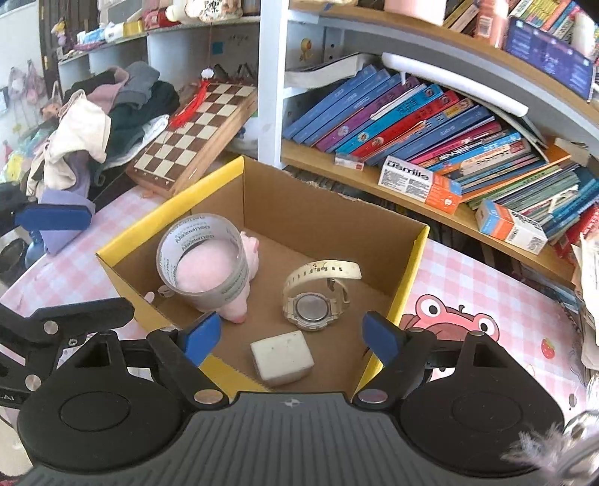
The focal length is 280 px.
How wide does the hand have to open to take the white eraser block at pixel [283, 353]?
About 5.3cm

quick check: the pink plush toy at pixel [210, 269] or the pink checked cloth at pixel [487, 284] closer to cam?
The pink plush toy

